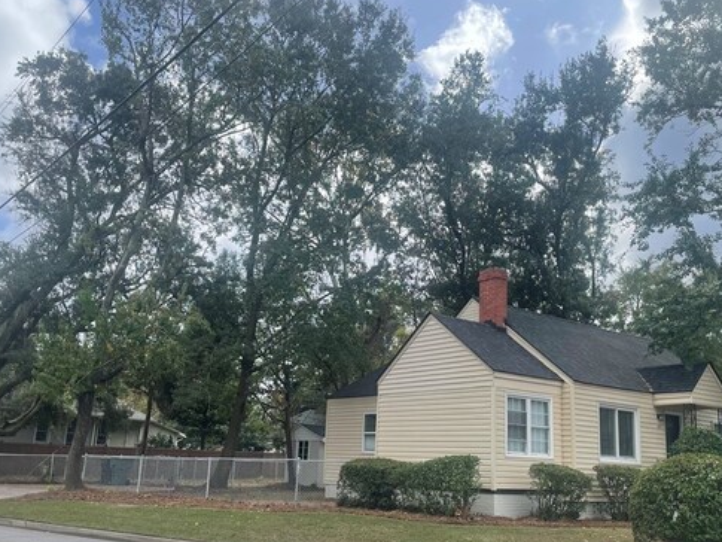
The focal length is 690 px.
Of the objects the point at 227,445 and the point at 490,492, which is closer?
the point at 490,492

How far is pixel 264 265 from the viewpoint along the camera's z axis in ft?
93.1

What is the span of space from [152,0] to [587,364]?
2025 centimetres

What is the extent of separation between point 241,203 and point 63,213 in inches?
322

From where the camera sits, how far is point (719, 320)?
20645 mm

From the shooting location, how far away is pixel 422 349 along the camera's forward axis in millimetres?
19420

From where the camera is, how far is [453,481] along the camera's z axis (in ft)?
51.6

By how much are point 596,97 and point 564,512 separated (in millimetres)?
25522

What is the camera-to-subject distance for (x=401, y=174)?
3509cm

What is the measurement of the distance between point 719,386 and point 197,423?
34115 millimetres

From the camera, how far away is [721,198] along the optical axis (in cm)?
2114

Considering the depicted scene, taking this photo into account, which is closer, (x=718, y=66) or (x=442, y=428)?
(x=442, y=428)

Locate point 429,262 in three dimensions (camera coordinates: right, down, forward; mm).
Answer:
(3670, -429, 36754)

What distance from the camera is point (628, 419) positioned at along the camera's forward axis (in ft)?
64.8

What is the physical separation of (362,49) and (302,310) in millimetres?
11782

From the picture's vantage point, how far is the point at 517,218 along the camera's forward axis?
35.6 m

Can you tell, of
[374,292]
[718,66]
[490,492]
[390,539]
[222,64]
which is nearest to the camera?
[390,539]

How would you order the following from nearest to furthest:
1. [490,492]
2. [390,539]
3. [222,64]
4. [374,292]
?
[390,539], [490,492], [222,64], [374,292]

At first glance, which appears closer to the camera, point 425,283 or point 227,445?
point 227,445

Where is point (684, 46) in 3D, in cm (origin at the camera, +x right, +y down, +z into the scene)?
(1051, -728, 2226)

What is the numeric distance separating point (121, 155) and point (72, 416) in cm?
1779

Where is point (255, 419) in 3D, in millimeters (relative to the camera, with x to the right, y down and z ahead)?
(-7652, 10776, 50215)

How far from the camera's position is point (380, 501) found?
17.2m
